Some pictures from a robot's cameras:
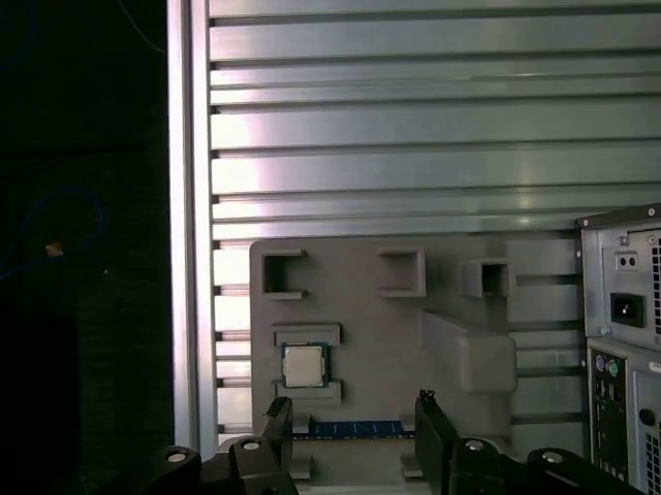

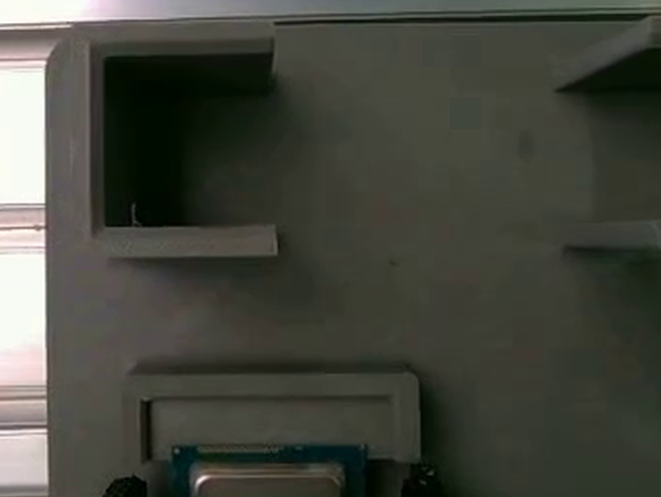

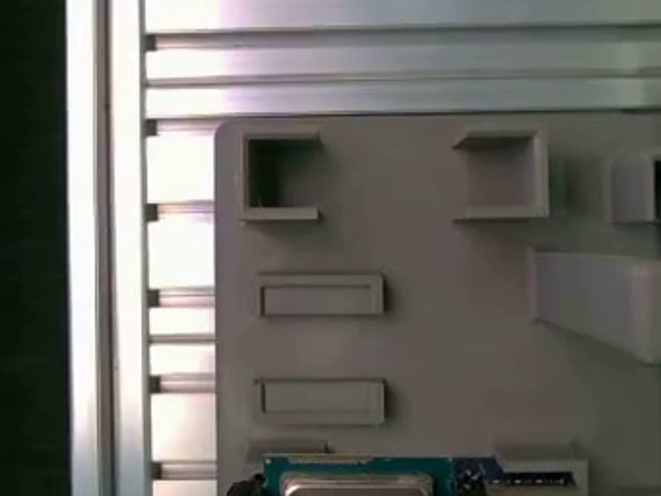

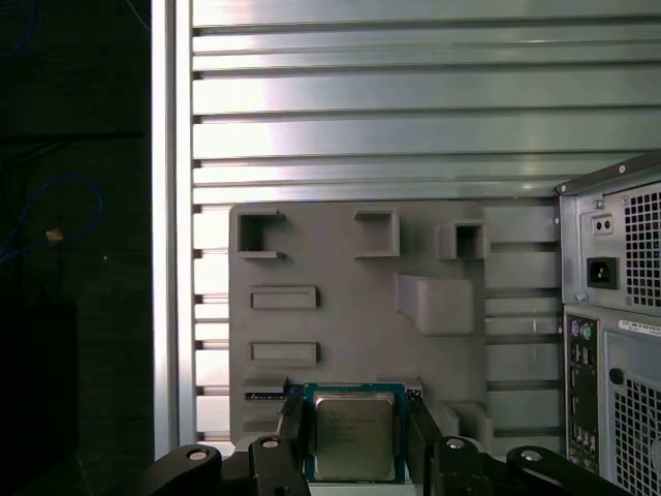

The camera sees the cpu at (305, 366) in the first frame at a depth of 33.3 centimetres.
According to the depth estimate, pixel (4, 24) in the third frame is 120.0 centimetres from the camera.
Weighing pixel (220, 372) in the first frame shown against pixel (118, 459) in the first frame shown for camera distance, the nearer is pixel (220, 372) in the first frame shown.
